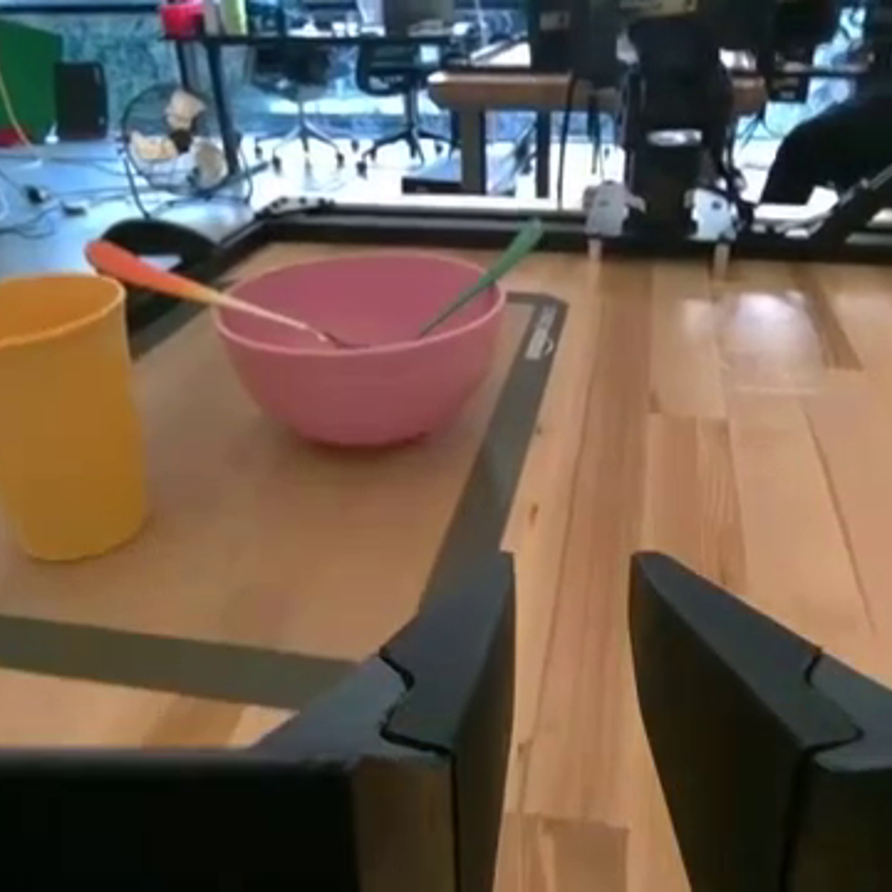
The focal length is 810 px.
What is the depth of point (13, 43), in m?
4.58
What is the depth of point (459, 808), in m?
0.06
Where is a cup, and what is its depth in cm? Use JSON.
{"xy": [30, 407], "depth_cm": 30.5}
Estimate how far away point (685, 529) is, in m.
0.37
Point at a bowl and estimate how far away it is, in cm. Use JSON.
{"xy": [360, 360], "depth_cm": 36.2}
